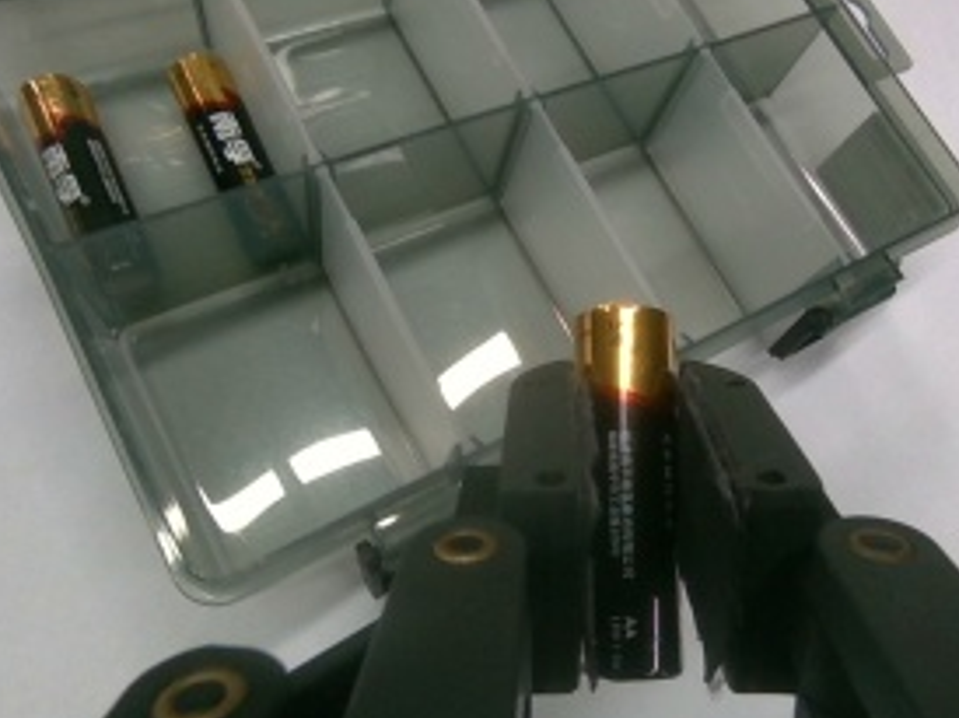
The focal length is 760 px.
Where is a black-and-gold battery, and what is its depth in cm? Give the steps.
Pixel: (225, 134)
Endpoints: (189, 54), (283, 262)
Size in the image = √((283 - 189)² + (262 - 54)²) = 228 px
Actual size ≈ 5.4 cm
Distance = focal length × actual size / size in the image = 760 × 5.4 / 228 = 18.0 cm
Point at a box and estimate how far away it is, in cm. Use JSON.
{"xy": [628, 75], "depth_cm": 17.4}
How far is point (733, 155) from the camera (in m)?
0.19
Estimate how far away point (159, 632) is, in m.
0.15
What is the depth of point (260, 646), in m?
0.15
